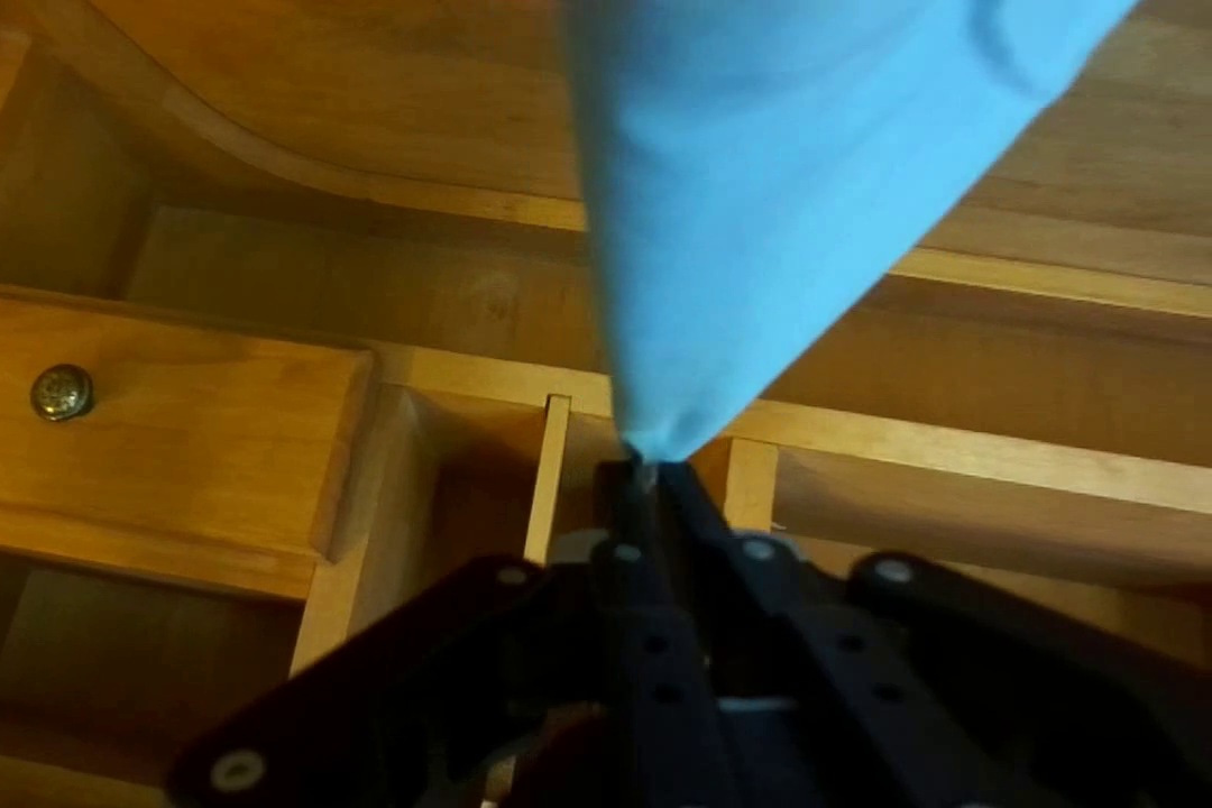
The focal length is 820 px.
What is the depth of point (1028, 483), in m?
0.300
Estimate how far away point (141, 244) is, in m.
0.468
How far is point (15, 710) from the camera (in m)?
0.386
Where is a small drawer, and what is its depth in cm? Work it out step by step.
Location: (202, 456)
Edge pixels: (64, 515), (96, 310)
Size in pixels = sqrt((96 - 64)**2 + (515 - 310)**2) = 207 px
Physical size ~ 7.6 cm
Distance = focal length * physical size / size in pixels = 820 * 7.6 / 207 = 30.1 cm
